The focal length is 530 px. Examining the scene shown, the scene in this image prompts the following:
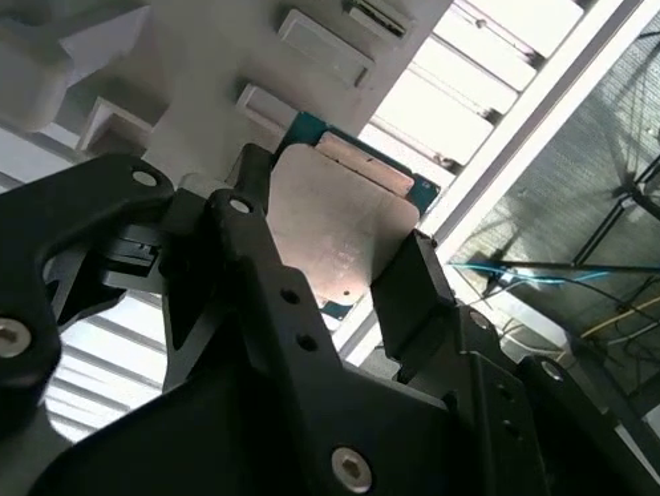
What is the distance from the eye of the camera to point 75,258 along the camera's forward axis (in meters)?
0.089

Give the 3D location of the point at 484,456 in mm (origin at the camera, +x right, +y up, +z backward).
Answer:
(23, -31, -79)

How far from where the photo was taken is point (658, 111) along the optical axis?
1.216m

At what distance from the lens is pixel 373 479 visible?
65 millimetres

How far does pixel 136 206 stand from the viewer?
98mm

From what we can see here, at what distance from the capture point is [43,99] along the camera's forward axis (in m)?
0.172

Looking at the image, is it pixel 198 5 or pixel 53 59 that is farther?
pixel 198 5

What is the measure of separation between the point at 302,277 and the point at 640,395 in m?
1.407

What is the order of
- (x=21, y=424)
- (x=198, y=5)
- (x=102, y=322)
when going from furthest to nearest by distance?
(x=102, y=322) → (x=198, y=5) → (x=21, y=424)

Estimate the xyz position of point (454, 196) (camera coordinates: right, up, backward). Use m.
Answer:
(0.084, 0.035, -0.361)

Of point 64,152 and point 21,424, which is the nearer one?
point 21,424

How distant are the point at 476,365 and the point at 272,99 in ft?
0.776

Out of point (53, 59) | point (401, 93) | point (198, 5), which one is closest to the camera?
point (53, 59)

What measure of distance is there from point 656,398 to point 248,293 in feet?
4.638

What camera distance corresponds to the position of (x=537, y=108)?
33.4cm

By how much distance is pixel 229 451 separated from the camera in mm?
68

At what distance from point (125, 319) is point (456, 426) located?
1.167 feet

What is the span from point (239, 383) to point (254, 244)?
2.9 centimetres

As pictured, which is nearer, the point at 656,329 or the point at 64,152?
the point at 64,152

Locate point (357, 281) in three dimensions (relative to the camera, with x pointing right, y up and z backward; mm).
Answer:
(8, -10, -158)

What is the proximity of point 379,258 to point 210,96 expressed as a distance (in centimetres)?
20.0

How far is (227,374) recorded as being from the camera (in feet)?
0.261

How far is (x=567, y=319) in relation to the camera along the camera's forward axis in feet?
4.811
